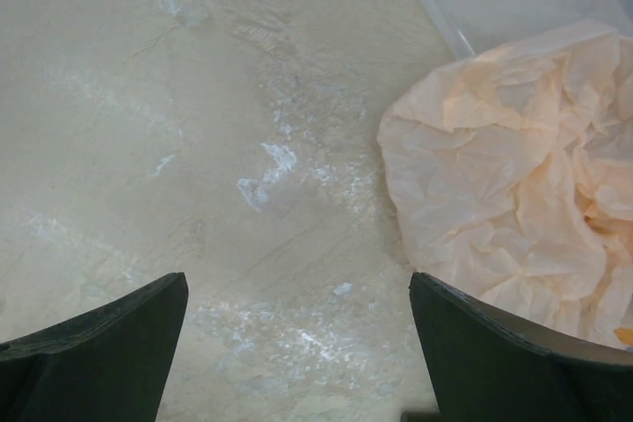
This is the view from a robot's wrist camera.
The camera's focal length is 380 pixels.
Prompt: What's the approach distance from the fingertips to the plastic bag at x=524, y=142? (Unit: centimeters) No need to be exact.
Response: 16 centimeters.

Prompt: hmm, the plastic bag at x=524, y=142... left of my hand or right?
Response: Right.

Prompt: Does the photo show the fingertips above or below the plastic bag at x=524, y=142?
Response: Below.

